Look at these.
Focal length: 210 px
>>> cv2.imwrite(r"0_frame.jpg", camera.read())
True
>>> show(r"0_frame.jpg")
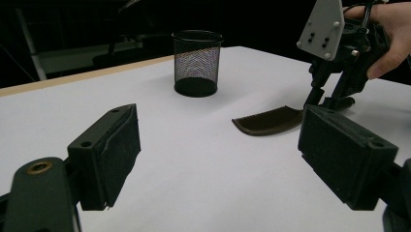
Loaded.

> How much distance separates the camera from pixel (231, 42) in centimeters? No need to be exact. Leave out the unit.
157
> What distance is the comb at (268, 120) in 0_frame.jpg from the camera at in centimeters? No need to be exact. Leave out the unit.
31
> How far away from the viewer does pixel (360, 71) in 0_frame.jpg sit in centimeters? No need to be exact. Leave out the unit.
26
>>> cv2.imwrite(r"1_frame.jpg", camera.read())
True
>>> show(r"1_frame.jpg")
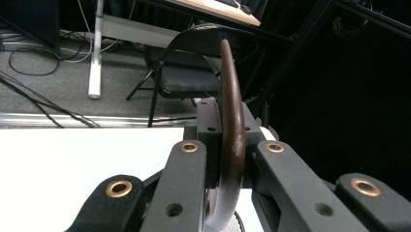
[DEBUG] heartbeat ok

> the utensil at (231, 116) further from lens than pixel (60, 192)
no
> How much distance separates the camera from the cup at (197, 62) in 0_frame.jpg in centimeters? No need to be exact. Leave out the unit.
34
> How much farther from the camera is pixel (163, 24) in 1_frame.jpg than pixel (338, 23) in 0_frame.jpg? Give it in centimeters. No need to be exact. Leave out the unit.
144
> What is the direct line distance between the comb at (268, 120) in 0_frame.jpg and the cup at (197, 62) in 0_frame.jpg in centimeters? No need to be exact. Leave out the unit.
15
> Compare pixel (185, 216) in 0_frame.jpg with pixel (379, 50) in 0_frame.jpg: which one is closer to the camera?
pixel (185, 216) in 0_frame.jpg
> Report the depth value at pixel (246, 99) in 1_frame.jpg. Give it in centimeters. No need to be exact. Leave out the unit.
158
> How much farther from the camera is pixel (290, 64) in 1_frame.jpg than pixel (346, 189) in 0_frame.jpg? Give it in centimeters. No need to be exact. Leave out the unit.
123
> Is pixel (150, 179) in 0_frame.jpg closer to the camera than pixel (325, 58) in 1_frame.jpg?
yes
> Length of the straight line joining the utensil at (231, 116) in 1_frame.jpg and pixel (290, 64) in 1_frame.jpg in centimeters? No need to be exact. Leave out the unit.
137
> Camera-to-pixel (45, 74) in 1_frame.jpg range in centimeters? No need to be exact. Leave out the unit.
136
